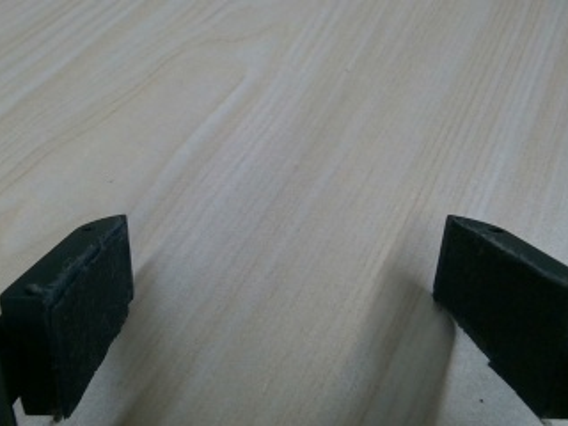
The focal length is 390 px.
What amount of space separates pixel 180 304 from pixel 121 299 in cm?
2.0

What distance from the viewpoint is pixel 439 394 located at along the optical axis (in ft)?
0.310

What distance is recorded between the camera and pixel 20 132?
0.393 feet

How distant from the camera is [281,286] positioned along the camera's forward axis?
10.3cm

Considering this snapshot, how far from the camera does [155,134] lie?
0.124 m

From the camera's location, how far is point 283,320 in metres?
0.099

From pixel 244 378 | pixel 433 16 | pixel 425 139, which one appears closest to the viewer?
pixel 244 378

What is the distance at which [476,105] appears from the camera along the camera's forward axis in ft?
0.464

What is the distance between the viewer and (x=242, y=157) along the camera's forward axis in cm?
12.3

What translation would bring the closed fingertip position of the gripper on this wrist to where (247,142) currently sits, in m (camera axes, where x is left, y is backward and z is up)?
(0.012, -0.012, 0.031)

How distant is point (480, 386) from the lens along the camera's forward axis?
9.6 centimetres

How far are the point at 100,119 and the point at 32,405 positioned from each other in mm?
94

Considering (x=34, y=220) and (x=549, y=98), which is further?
(x=549, y=98)

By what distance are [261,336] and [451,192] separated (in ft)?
0.238

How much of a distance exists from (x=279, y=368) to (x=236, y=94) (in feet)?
0.301

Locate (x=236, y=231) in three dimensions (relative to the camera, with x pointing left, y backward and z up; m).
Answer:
(0.014, -0.110, -0.005)

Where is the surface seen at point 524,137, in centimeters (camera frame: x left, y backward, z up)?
(-8.0, -13.5, 2.5)

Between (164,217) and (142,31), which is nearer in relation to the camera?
(164,217)

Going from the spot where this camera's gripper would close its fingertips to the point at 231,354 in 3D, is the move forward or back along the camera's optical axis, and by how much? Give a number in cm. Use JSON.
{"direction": "back", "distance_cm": 2.0}

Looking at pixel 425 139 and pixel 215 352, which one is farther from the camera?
pixel 425 139

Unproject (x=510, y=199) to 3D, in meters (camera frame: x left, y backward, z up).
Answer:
(-0.068, -0.123, 0.004)

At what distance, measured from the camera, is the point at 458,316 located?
0.300 feet

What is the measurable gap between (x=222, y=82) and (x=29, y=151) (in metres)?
0.069

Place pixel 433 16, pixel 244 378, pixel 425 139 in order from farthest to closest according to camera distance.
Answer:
pixel 433 16 → pixel 425 139 → pixel 244 378

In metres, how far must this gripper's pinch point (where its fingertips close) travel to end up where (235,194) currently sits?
0.020

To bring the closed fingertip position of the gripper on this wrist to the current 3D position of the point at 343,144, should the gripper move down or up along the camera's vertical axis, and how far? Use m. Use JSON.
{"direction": "up", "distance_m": 0.030}

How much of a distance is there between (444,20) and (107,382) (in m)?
0.179
